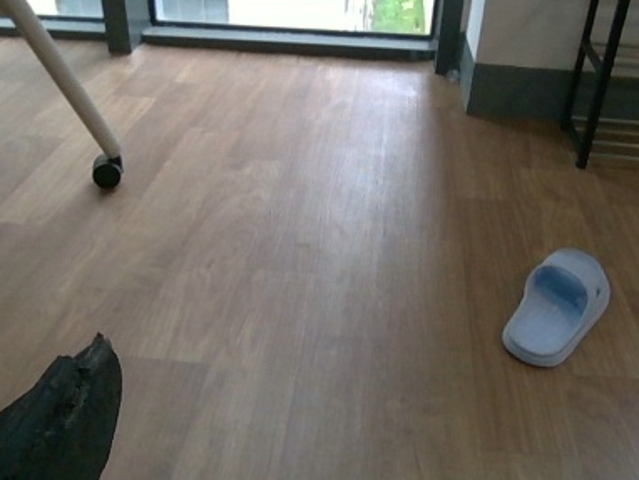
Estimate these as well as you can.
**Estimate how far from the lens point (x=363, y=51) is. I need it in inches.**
69.2 in or so.

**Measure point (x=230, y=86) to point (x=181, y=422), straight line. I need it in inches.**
Looks like 39.4 in.

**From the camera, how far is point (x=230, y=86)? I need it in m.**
Depth: 1.557 m.

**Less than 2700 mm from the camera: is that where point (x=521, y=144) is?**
Yes.

